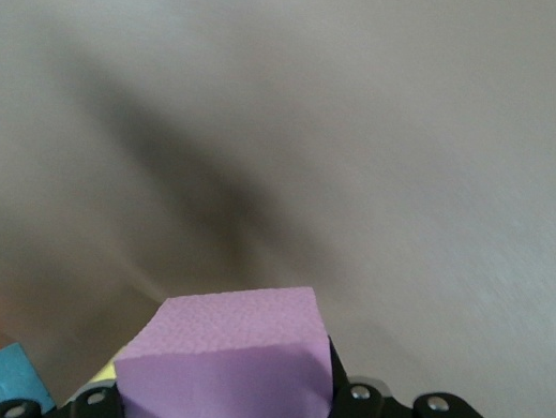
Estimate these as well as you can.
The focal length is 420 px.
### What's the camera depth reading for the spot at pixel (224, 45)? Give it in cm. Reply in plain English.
The spot at pixel (224, 45) sits 27.7 cm from the camera.

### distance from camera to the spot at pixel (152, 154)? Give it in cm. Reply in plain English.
The spot at pixel (152, 154) is at a depth of 29.1 cm.

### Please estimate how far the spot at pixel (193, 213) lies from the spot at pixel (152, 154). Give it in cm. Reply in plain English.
The real-world distance between the spot at pixel (193, 213) and the spot at pixel (152, 154) is approximately 5.2 cm.

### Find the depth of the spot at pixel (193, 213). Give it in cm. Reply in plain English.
The range from the camera to the spot at pixel (193, 213) is 28.6 cm.

